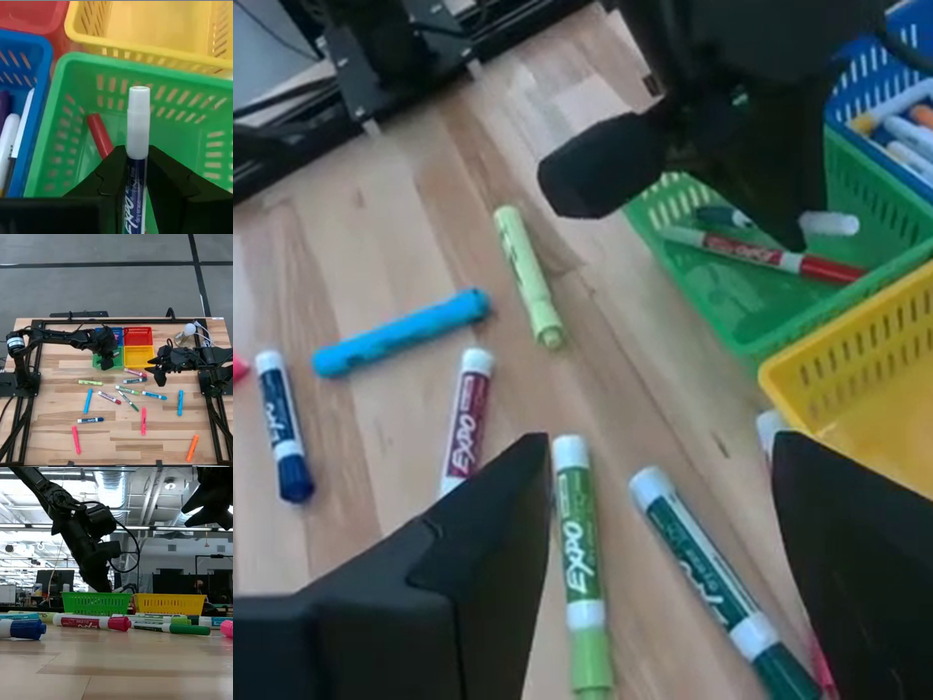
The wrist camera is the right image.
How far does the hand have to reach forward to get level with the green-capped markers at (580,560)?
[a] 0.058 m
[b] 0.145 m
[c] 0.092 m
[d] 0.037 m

[b] 0.145 m

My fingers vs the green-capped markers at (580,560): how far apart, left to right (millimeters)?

Left 20 mm.

